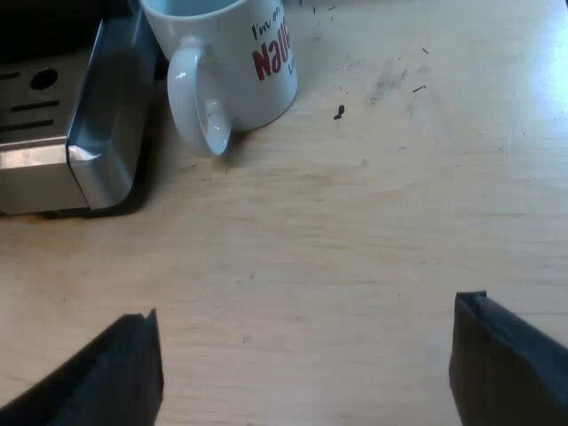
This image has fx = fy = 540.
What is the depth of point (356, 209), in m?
0.324
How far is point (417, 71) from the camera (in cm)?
37.6
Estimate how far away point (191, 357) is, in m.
0.292
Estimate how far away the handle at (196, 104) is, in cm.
30.6
